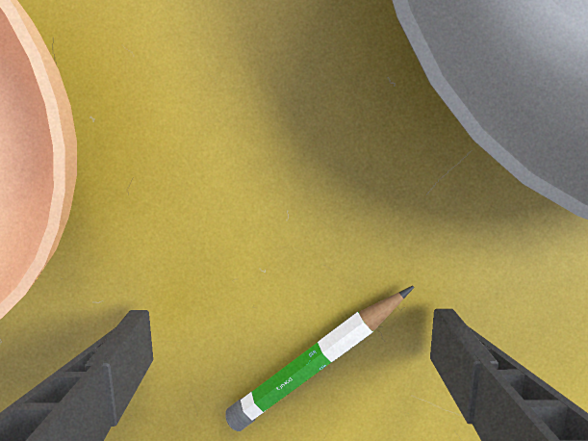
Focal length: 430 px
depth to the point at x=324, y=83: 14.3 cm
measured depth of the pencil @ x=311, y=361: 15.9 cm
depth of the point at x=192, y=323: 16.7 cm
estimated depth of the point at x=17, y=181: 15.0 cm
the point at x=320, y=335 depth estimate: 16.7 cm
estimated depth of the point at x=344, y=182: 15.1 cm
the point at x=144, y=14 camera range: 13.9 cm
